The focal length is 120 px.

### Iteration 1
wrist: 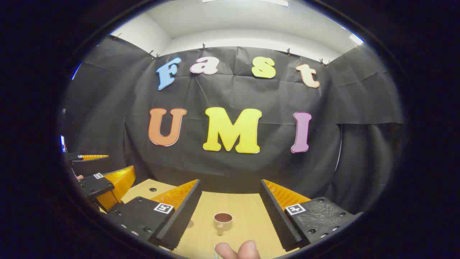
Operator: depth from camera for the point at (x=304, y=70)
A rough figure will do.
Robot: The depth is 0.78 m.
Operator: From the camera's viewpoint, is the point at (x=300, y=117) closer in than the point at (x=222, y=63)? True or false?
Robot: true

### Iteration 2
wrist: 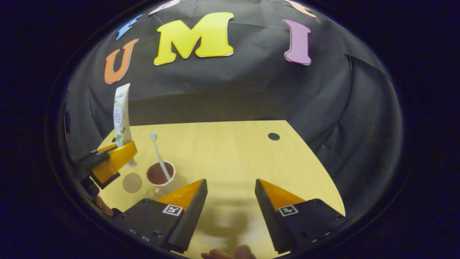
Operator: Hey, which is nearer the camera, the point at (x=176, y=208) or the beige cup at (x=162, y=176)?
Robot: The closer one is the point at (x=176, y=208).
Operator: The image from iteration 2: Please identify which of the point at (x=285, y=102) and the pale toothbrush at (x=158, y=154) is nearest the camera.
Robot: The pale toothbrush at (x=158, y=154), it seems.
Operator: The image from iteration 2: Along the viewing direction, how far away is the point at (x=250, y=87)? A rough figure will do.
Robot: Close to 0.45 m.
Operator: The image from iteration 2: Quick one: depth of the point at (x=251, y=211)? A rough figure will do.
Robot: It's roughly 0.22 m from the lens.
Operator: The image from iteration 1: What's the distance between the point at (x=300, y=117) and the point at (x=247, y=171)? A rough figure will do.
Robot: Looks like 0.56 m.
